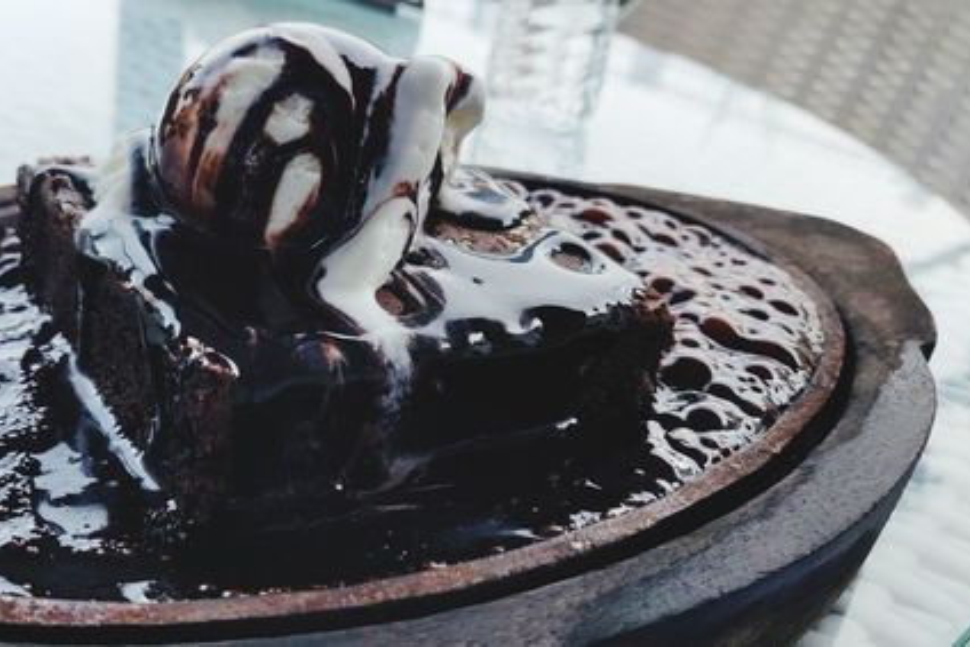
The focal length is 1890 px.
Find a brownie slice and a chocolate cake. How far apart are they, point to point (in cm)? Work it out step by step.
Brownie slice: pixel (316, 380), depth ≈ 29.0 cm
Chocolate cake: pixel (326, 286), depth ≈ 30.1 cm
Gap in the image plane ≈ 1.5 cm
Depth gap = 30.1 − 29.0 = 1.1 cm
Total distance = √(gap in the image plane² + depth gap²) = √(1.5² + 1.1²) = 1.9 cm
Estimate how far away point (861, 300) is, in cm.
35.7
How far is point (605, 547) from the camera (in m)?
0.277
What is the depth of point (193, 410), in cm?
29.3
